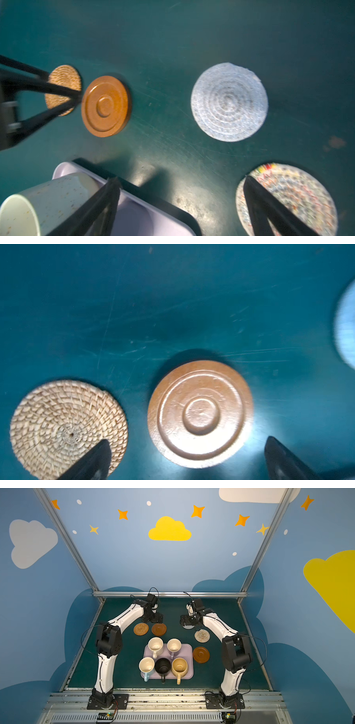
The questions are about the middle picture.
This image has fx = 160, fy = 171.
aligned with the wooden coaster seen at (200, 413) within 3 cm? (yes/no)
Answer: no
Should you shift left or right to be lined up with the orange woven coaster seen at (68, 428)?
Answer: left
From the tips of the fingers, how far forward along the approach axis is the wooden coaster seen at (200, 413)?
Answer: The wooden coaster seen at (200, 413): 5.7 cm.
